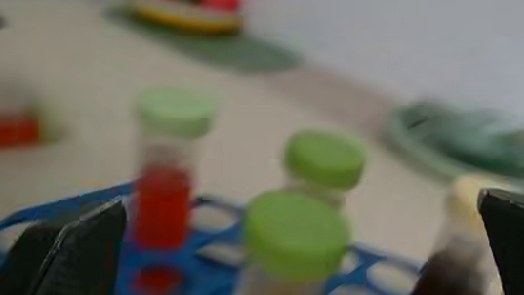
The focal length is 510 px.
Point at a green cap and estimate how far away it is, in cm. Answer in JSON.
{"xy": [296, 236], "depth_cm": 15.4}
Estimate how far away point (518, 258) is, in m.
0.086
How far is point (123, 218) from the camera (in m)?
0.097
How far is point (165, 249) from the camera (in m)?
0.244
